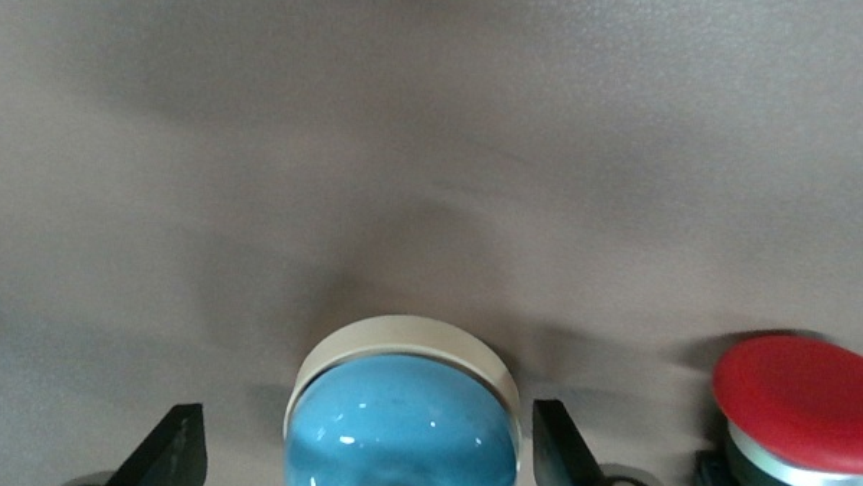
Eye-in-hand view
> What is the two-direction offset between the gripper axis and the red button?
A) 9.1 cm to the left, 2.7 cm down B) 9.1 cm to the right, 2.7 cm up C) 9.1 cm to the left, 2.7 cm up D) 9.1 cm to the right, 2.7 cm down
B)
